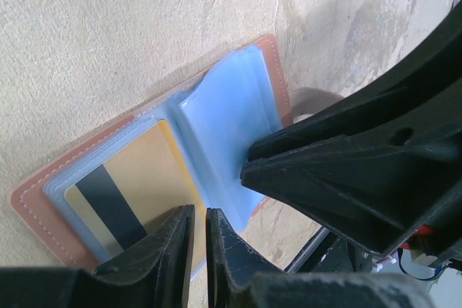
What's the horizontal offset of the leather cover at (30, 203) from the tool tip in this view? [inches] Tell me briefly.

About 2.4in to the left.

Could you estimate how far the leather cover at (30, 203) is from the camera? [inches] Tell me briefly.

The leather cover at (30, 203) sits about 4.3in away.

